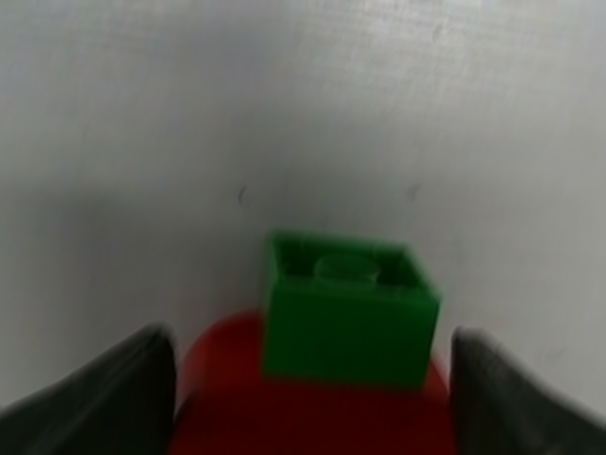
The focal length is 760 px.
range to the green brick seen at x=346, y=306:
13 cm
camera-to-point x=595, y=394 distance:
18 cm
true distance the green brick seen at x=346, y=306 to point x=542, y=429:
5 cm
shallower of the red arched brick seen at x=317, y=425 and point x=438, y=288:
the red arched brick seen at x=317, y=425
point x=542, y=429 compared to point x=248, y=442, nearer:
point x=542, y=429
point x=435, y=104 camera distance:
16 cm
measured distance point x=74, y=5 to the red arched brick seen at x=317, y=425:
9 cm
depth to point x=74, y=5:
15 cm
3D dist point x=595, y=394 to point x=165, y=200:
11 cm
